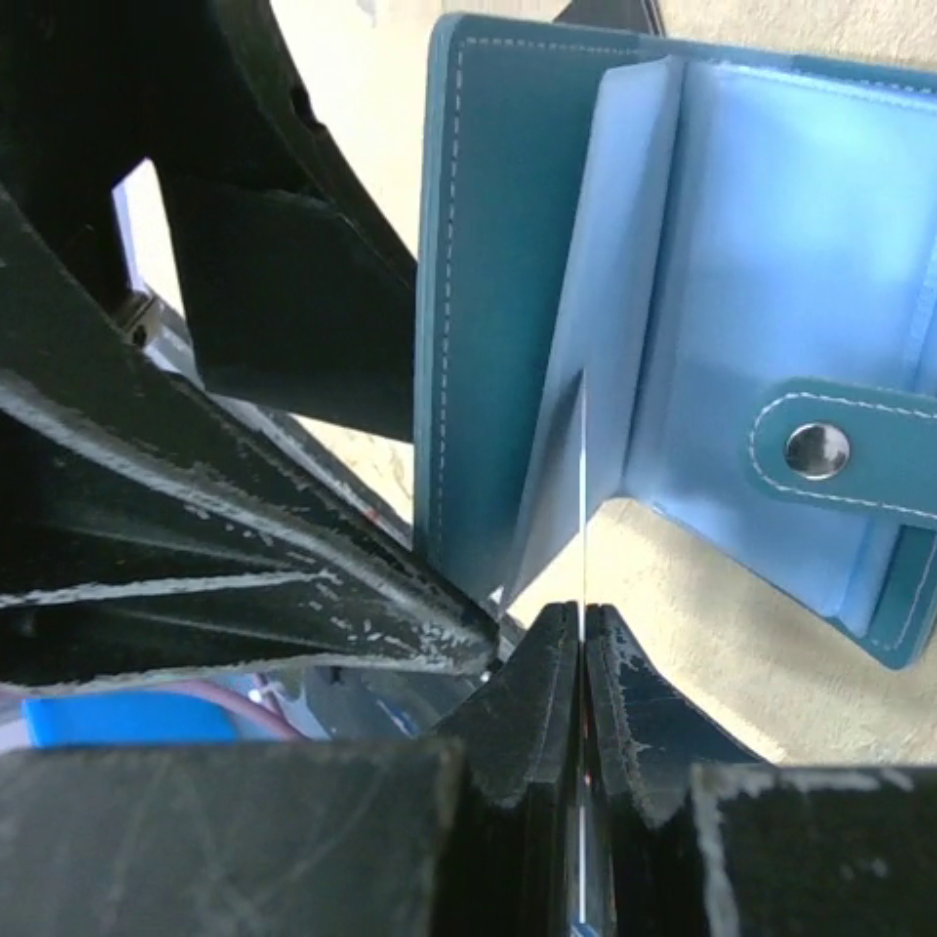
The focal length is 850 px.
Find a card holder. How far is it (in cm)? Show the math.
Pixel: (742, 243)
Endpoints: (707, 539), (775, 55)
Size in the image = √((775 − 707)² + (539 − 55)²) = 489 px
Real size ≈ 9.5 cm
Depth = focal length × real size / size in the image = 850 × 9.5 / 489 = 16.5 cm
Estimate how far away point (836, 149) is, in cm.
14.6
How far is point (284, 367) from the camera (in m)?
0.17
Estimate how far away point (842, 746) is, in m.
0.19
